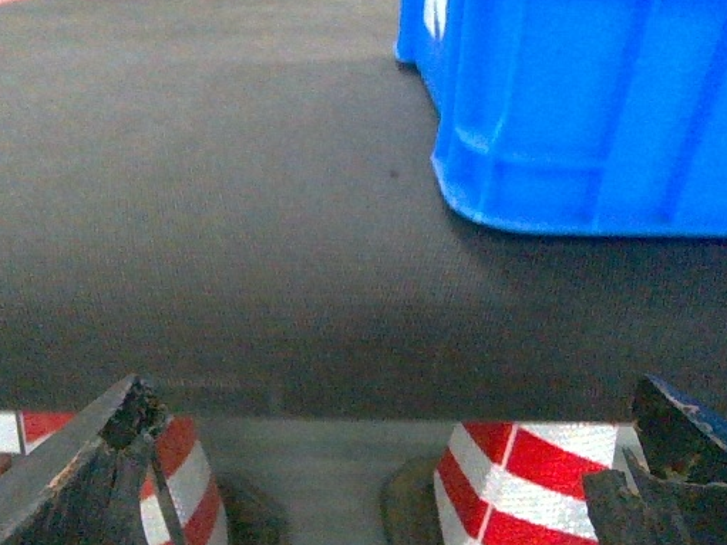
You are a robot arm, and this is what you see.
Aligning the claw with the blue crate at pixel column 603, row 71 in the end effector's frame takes 8 centimeters to the right and 3 centimeters up.
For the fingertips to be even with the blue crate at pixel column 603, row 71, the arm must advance 12 centimeters.
